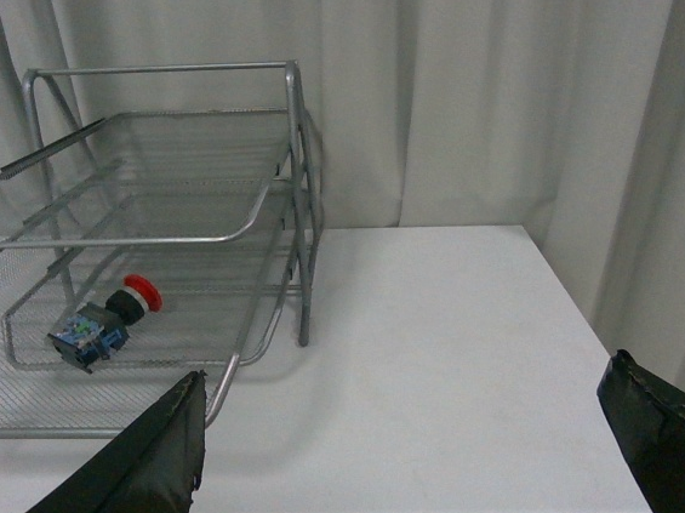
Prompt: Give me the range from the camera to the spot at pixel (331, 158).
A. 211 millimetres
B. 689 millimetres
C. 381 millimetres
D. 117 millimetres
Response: B

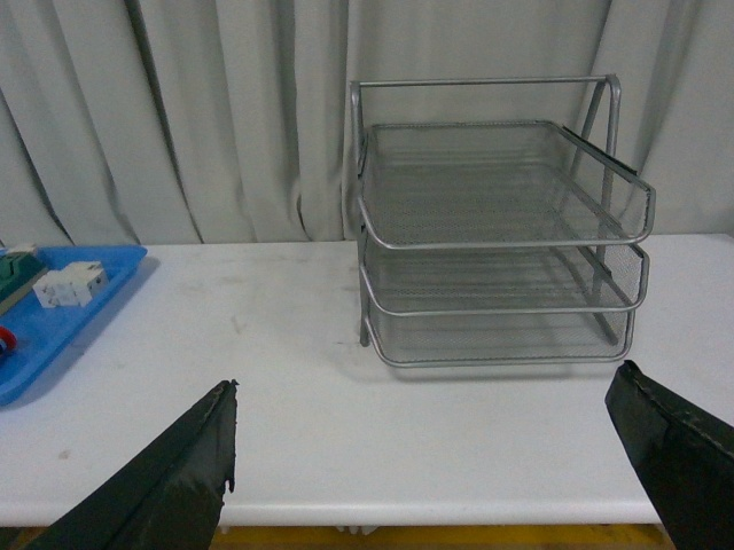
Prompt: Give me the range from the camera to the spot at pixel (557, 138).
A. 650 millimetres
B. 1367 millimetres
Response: A

